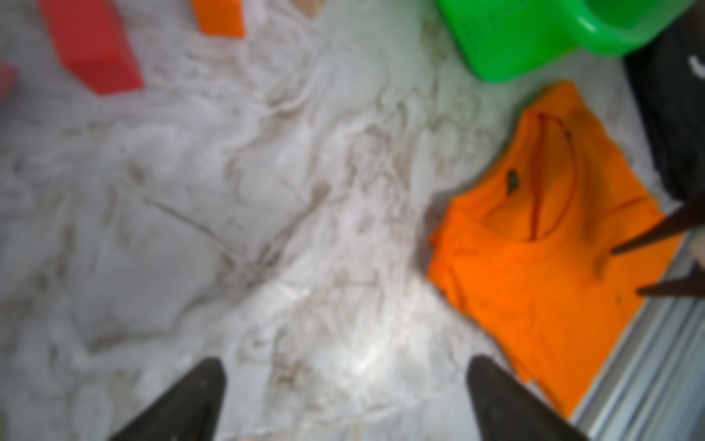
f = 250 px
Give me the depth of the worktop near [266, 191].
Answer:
18.2cm.
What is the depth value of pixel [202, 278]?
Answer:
16.7cm.
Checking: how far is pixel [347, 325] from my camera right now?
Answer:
19.2cm.
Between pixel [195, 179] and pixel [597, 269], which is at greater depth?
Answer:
Pixel [597, 269].
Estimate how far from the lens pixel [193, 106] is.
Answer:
17.3cm.
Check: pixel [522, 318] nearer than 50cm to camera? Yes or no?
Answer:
Yes.
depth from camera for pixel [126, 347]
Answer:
15.2cm.
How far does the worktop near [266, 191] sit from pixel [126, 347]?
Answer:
12.5cm.
